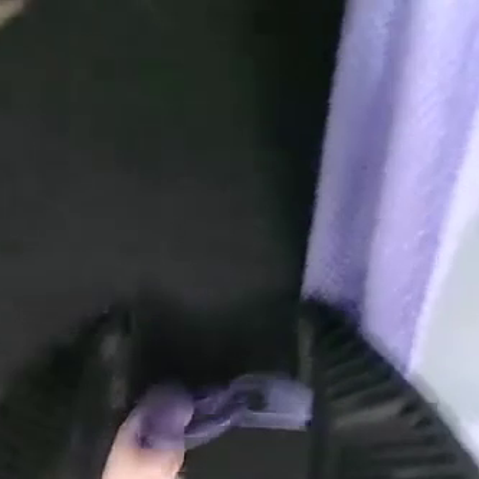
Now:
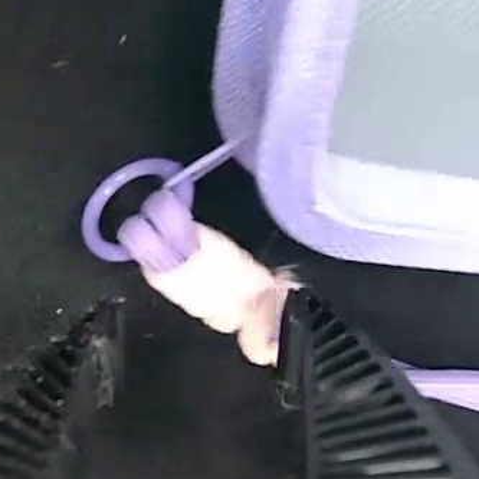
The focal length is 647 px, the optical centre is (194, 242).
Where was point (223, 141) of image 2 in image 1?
moved
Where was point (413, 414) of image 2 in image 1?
on the gripper
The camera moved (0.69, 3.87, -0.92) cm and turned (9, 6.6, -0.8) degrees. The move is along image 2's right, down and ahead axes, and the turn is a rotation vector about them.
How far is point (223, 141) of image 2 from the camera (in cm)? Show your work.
In image 1: it moved, so can't triangulate
Estimated depth ≈ 12.5 cm
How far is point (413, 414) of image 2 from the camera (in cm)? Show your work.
In image 1: it moves with the camera, so can't triangulate
Estimated depth ≈ 9.5 cm
